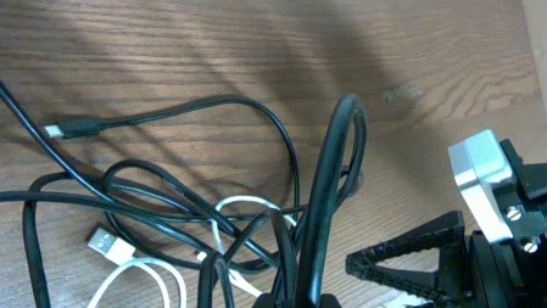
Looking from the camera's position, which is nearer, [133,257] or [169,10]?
[133,257]

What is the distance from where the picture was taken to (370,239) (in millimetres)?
394

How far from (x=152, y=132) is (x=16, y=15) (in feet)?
0.32

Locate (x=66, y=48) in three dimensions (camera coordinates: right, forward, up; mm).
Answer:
(-125, 250, 64)

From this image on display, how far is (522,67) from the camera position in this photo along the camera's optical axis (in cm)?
74.5

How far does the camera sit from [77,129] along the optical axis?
0.797ft

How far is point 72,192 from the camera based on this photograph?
0.24 meters

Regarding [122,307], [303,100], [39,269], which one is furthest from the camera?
[303,100]

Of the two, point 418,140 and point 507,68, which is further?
point 507,68

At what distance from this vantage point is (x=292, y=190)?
342 millimetres

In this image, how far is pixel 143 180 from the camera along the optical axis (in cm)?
26.5

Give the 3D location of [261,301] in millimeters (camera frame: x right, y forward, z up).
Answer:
(-3, 85, -32)

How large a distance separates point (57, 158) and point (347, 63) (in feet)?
0.95

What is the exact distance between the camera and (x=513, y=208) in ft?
0.52

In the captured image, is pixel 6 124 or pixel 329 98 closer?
pixel 6 124

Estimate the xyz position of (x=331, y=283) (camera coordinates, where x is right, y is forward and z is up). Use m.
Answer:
(0.054, 0.352, -0.118)

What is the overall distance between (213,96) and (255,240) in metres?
0.12

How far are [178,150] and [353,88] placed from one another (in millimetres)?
211

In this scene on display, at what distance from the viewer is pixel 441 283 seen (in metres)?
0.22

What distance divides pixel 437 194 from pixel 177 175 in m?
0.35

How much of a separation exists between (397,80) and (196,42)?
26.2 cm

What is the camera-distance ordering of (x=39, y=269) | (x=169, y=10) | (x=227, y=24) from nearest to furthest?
(x=39, y=269)
(x=169, y=10)
(x=227, y=24)

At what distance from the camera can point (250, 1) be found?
347mm
